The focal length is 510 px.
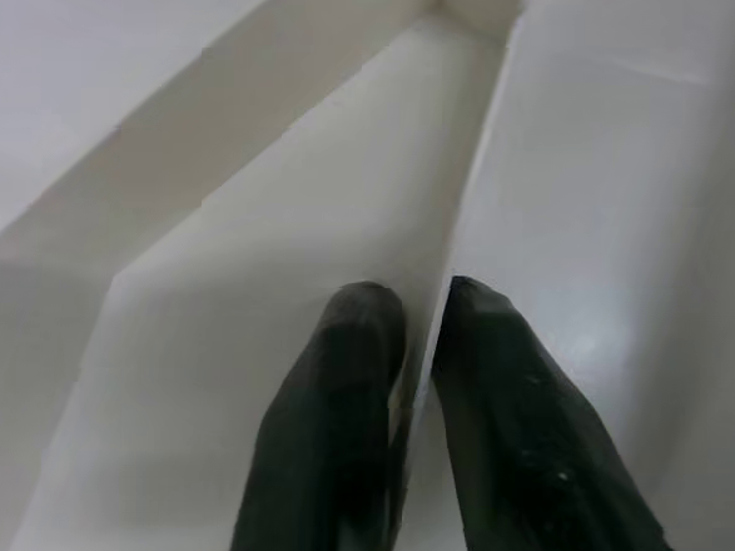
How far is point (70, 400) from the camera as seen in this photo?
0.12 meters

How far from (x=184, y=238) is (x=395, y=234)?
0.05 meters

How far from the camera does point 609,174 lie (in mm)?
112

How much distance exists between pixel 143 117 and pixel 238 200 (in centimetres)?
3.0

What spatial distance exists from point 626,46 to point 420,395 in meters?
0.10

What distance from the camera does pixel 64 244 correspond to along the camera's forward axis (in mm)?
108

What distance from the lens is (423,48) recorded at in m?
0.12

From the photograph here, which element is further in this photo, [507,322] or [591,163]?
[591,163]

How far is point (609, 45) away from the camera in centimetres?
12.0

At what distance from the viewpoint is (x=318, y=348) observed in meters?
0.07

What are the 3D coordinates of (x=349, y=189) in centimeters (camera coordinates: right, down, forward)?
(-0.4, -2.0, 11.8)

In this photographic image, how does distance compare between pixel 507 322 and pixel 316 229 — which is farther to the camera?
pixel 316 229

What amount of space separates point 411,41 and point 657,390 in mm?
96

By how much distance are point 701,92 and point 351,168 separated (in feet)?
0.28

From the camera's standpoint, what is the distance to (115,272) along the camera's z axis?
4.75 inches

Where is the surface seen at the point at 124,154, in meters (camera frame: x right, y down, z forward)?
(-0.048, -0.024, 0.100)

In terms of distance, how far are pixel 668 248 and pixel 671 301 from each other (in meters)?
0.01

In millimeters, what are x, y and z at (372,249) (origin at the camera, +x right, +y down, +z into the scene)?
(1, -6, 114)

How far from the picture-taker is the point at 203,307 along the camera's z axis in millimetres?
118

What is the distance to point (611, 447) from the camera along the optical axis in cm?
6.2
